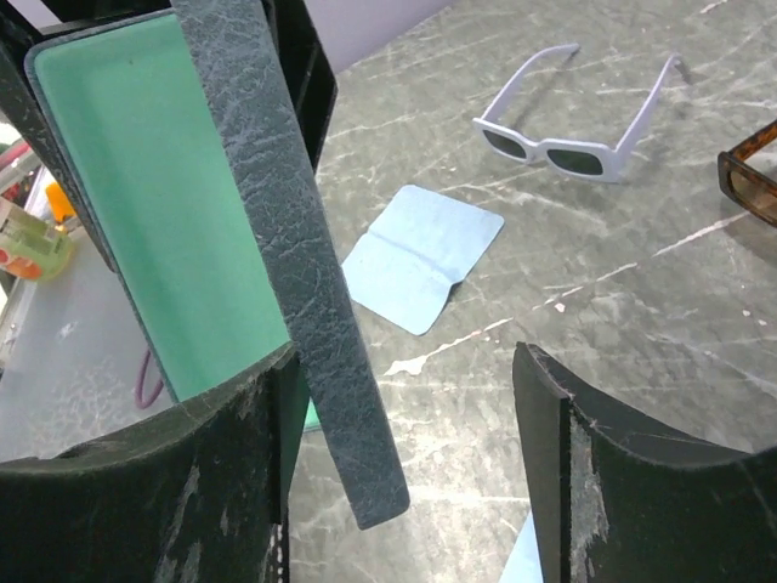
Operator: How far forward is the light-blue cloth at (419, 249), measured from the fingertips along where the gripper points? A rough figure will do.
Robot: 10 in.
